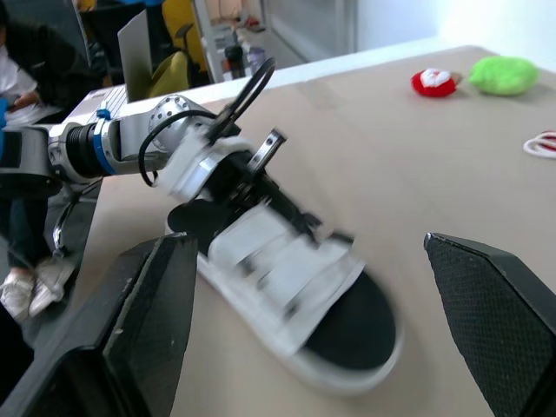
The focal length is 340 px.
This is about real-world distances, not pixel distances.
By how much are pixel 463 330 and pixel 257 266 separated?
0.532 ft

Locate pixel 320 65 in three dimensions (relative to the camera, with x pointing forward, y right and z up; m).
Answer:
(0.800, 0.099, 0.340)

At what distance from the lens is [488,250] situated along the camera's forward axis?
7.7 cm

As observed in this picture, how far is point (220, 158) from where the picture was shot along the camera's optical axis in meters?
0.258

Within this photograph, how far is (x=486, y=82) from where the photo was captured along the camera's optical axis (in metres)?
0.538

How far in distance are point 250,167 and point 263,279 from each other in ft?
0.307

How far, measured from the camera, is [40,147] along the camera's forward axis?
35.0 cm

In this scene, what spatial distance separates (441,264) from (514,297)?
0.098 feet

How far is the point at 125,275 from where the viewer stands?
0.223ft

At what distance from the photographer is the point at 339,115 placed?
0.567m

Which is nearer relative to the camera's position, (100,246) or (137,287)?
(137,287)

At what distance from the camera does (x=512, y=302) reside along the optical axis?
0.214 feet

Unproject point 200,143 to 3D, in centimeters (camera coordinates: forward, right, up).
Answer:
(26.1, -6.0, 5.0)

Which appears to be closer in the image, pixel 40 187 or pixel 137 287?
pixel 137 287

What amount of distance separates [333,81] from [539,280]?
687 millimetres

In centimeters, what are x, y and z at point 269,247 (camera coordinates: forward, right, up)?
(24.3, -0.6, -2.7)

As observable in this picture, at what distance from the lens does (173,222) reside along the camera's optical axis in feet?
1.133

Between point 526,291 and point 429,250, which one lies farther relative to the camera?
point 429,250

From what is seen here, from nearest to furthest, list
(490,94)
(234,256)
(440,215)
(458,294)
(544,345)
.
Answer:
(544,345) < (458,294) < (234,256) < (440,215) < (490,94)

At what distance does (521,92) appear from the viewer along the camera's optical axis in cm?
52.7

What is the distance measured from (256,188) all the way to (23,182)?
0.250 meters

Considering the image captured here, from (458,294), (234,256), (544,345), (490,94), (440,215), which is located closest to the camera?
(544,345)

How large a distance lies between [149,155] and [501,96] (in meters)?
0.558
